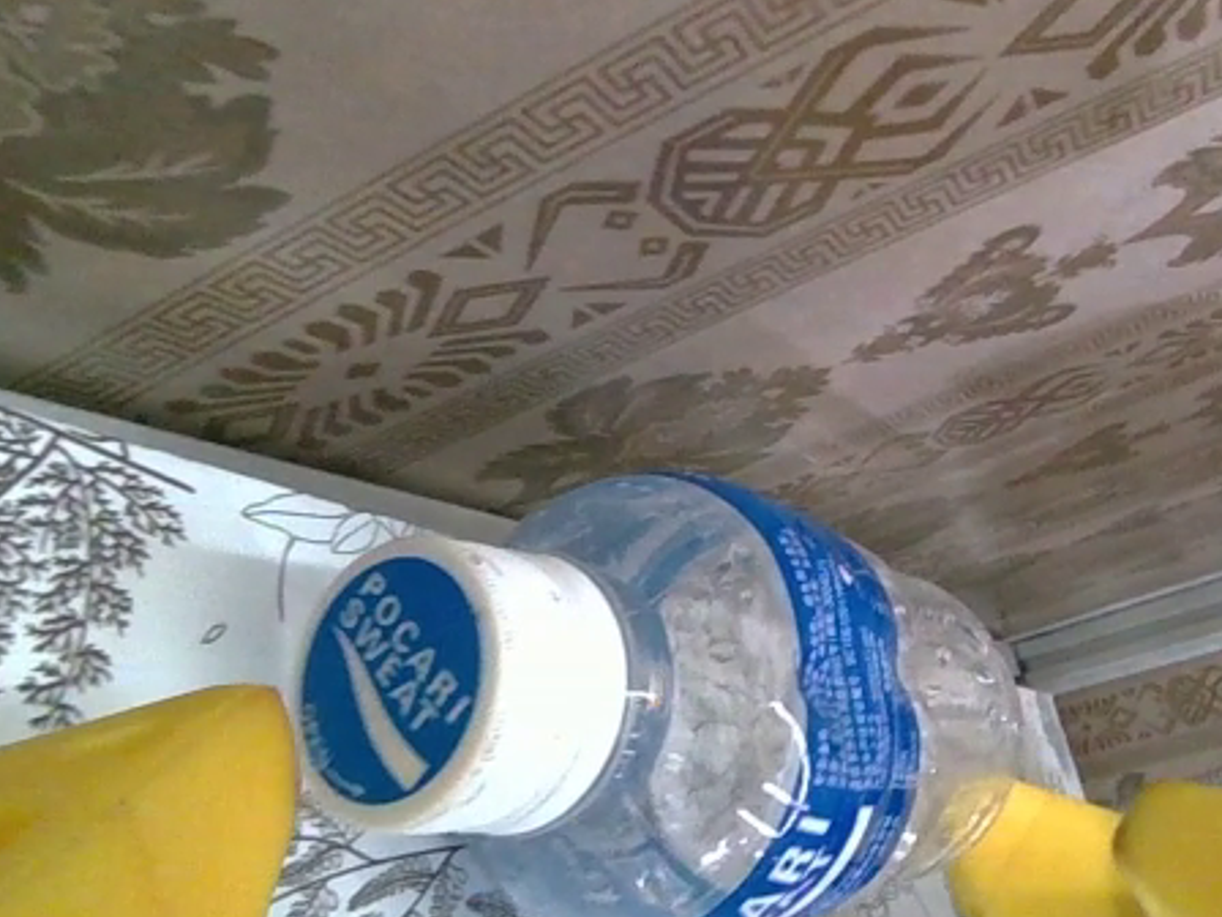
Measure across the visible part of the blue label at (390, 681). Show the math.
Actual span ≈ 2.5 cm
Endpoints: (356, 801), (425, 560)
Apparent span = √((425 - 356)² + (801 - 560)²) = 251 px
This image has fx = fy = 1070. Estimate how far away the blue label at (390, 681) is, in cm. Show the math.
Depth = focal length × actual span / apparent span = 1070 × 2.5 / 251 = 10.7 cm
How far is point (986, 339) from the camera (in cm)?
21.4
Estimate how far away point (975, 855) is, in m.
0.23
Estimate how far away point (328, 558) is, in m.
0.15
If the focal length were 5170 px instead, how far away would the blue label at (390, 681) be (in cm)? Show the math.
Depth = focal length × actual span / apparent span = 5170 × 2.5 / 251 = 51.5 cm
